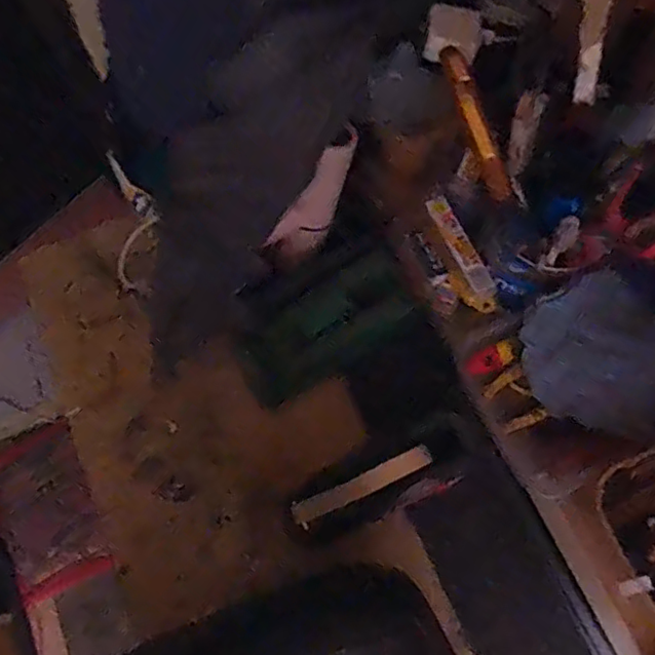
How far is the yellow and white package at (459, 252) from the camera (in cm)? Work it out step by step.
Edge pixels: (440, 194), (487, 313)
Real size ≈ 11.6 cm
Size in pixels = √((487 - 440)² + (313 - 194)²) = 128 px
Focal length ≈ 610 px
Depth = focal length · real size / size in pixels = 610 · 11.6 / 128 = 55.3 cm
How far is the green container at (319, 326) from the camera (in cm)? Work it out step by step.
Edge pixels: (247, 371), (400, 271)
Real size ≈ 19.2 cm
Size in pixels = √((400 - 247)² + (371 - 271)²) = 183 px
Depth = focal length · real size / size in pixels = 610 · 19.2 / 183 = 64.0 cm
